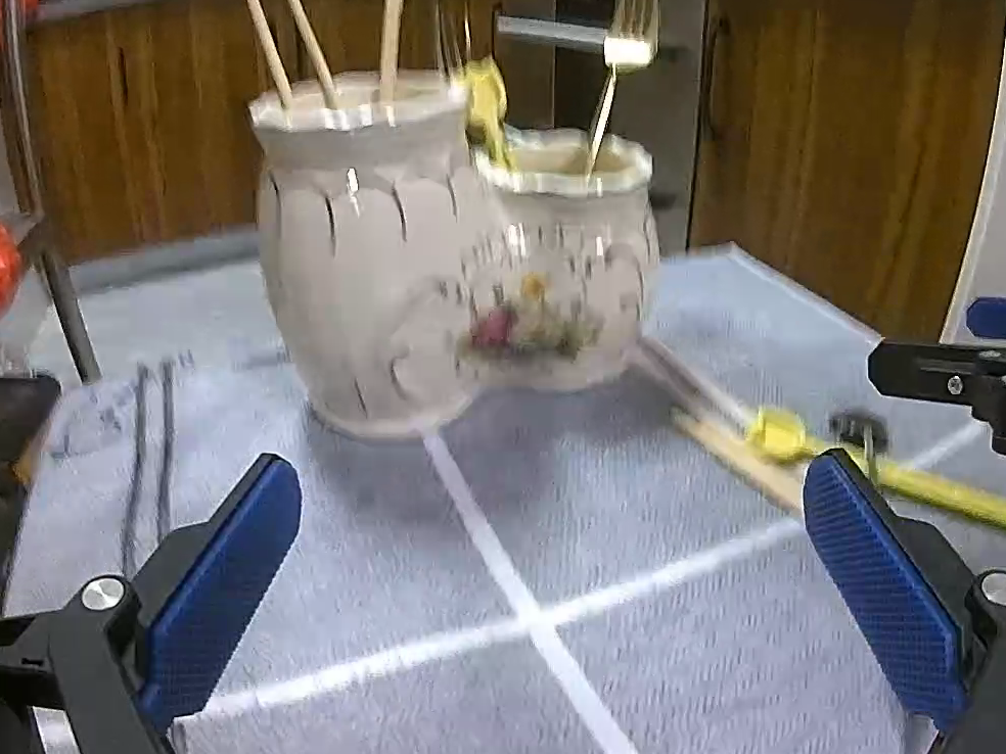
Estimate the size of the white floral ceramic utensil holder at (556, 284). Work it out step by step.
Actual size ≈ 12.5 cm
Edges: (544, 387), (577, 131)
Apparent size = √((577 − 544)² + (387 − 131)²) = 258 px
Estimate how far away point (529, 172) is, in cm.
29.7
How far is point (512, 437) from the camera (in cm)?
25.5
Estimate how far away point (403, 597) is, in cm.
17.9
